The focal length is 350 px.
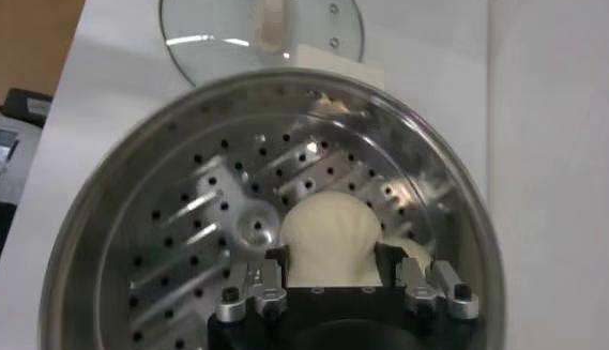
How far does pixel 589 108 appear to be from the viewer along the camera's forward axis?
40.4cm

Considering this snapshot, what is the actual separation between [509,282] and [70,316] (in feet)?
1.646

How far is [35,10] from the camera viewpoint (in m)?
1.166

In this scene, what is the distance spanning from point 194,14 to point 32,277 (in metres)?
0.369

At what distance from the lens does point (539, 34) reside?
19.34 inches

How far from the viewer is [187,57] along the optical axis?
466 mm

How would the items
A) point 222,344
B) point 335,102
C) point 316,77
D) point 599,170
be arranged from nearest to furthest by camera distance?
1. point 222,344
2. point 316,77
3. point 335,102
4. point 599,170

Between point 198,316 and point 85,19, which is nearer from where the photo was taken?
point 198,316

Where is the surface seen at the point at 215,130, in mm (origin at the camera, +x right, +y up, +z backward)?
(-73, 37, -296)

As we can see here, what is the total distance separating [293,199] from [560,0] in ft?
1.570

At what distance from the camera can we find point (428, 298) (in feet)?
0.475

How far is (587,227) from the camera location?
1.258 feet

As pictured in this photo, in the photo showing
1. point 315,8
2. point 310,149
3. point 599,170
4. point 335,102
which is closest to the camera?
point 335,102

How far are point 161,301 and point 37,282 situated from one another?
21.2cm

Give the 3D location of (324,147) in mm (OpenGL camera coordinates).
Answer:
(19, 25, -323)

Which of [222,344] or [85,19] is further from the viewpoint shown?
[85,19]

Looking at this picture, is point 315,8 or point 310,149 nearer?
point 310,149

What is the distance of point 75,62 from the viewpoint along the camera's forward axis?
17.44 inches

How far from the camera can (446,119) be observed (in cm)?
53.4

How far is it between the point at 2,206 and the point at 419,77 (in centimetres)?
90.3

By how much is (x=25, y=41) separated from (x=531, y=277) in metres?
1.479

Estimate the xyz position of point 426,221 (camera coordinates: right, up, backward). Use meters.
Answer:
(0.109, -0.041, -0.311)

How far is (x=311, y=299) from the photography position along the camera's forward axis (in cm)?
15.6
